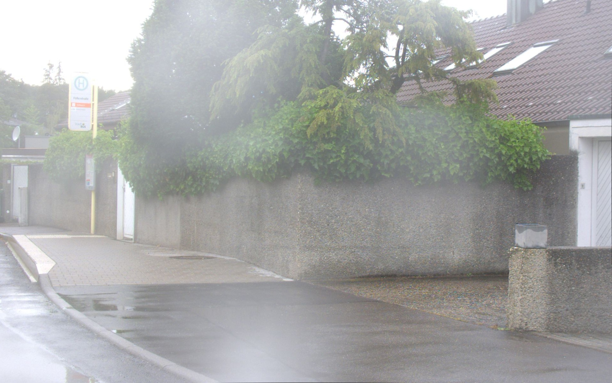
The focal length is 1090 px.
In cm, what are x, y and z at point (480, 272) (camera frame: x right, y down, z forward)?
(258, 123, 1596)

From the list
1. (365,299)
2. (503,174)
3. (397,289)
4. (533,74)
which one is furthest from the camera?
(533,74)

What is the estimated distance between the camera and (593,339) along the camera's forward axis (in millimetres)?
10568

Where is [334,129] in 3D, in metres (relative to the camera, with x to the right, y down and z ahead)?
(0.41, -0.79, 14.85)

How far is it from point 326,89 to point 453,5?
3662 mm

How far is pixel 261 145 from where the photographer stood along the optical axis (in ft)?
51.7

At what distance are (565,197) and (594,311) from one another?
5.97 m

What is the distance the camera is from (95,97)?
24.7 meters

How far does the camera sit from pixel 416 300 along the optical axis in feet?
43.5

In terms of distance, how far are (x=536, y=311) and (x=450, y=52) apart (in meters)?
5.24

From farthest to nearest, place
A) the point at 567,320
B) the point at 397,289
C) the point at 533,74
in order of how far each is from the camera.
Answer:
the point at 533,74 → the point at 397,289 → the point at 567,320

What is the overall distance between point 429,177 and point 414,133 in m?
0.69

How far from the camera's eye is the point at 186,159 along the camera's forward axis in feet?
63.4

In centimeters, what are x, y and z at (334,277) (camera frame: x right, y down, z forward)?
(43, 125, 1533)

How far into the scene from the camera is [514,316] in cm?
1056

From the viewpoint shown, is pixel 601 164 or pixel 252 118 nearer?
pixel 601 164

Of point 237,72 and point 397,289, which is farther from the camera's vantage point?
point 237,72

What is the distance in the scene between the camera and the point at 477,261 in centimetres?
1597

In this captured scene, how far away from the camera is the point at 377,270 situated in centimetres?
1553

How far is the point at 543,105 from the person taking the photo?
69.5 feet

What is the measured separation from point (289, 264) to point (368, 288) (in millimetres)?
1400

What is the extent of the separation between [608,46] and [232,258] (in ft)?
33.1

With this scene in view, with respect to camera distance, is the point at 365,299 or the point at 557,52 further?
the point at 557,52
